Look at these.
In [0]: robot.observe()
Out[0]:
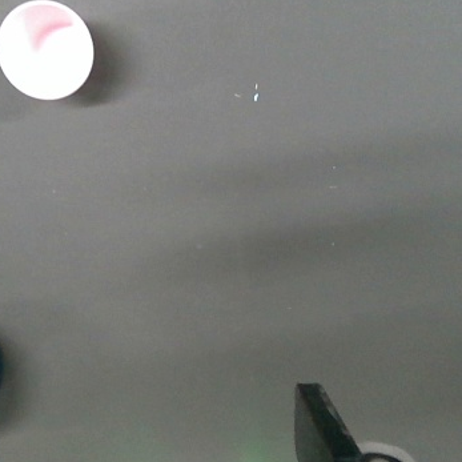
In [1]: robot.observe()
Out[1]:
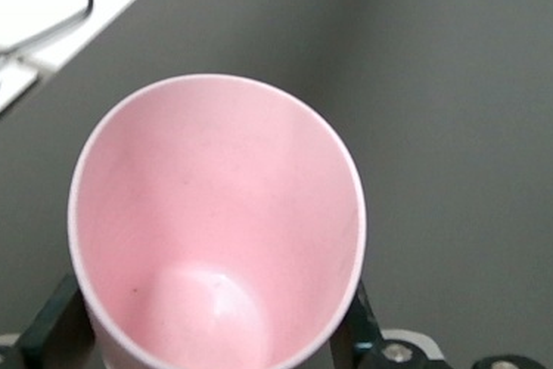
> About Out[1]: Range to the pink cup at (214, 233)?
7.2 inches
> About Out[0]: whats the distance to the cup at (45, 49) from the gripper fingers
16.2 inches
